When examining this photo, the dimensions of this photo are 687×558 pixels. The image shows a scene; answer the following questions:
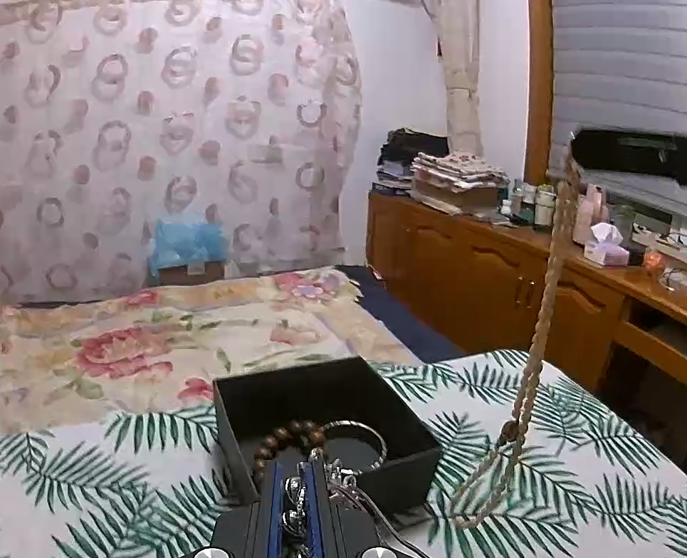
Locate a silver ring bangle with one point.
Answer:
(364, 435)

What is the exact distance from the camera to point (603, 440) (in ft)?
1.200

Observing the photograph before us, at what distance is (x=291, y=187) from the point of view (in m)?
2.172

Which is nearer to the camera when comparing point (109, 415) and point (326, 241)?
point (109, 415)

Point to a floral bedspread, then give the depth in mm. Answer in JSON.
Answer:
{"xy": [151, 336], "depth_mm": 1097}

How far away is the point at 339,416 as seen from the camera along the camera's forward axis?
0.364 metres

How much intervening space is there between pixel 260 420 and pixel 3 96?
79.98 inches

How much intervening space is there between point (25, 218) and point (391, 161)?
1818 millimetres

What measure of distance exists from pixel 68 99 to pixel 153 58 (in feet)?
1.391

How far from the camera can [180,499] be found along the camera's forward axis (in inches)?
10.40

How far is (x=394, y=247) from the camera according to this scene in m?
2.228

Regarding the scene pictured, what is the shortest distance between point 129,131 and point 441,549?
2.029 m

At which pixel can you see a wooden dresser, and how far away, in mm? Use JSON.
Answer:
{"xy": [508, 278], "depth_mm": 1566}

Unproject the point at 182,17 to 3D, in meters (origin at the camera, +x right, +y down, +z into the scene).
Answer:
(-0.689, -1.274, 1.701)

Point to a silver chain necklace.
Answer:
(295, 507)

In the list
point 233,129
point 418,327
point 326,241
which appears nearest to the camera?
point 418,327

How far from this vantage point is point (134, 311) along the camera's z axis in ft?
4.046

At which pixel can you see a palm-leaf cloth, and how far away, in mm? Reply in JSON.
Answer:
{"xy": [45, 507], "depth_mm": 230}

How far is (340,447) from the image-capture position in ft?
1.095

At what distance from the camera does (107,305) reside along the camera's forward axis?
126.3 cm

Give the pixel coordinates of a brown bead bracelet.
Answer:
(287,432)

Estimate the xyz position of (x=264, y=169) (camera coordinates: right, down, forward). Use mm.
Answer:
(-374, -551, 2096)

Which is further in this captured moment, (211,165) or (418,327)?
(211,165)
